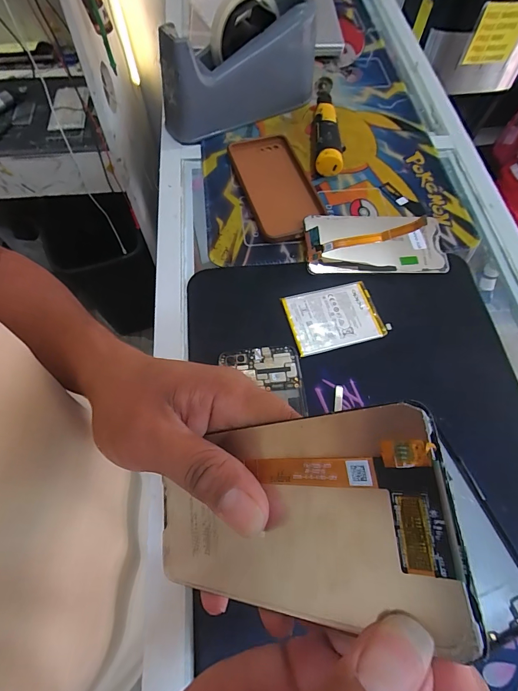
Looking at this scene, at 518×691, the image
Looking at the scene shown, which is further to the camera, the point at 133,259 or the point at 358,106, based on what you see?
the point at 133,259

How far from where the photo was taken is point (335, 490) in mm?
120

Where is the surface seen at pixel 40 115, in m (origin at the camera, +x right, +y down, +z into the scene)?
(-0.553, -0.585, 0.871)

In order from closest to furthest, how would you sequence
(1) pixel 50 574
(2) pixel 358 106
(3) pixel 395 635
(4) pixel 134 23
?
(3) pixel 395 635 < (1) pixel 50 574 < (2) pixel 358 106 < (4) pixel 134 23

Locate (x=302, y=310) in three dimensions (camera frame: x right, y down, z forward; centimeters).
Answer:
(4.2, -3.4, 33.3)

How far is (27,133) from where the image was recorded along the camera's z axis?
844 mm

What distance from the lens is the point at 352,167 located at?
1.383ft

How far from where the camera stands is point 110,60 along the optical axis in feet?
2.44

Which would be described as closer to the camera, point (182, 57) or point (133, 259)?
point (182, 57)

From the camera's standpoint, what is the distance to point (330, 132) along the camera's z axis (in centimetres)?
40.3

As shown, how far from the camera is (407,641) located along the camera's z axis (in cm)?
9.7

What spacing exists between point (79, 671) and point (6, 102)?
1.17 m

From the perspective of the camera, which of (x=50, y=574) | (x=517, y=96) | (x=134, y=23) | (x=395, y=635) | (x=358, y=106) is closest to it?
(x=395, y=635)

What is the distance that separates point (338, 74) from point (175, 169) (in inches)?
11.70

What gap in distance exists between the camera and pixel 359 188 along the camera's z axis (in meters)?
0.40

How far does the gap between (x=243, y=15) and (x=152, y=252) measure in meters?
0.82

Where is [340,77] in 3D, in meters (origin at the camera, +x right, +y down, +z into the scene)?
(0.118, -0.389, 0.499)

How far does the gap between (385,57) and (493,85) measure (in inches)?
24.86

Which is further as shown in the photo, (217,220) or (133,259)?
(133,259)

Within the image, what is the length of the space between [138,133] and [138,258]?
0.42 metres

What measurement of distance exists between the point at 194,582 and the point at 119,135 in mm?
962

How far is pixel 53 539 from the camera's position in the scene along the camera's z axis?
0.616 ft

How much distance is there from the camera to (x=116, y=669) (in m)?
0.27
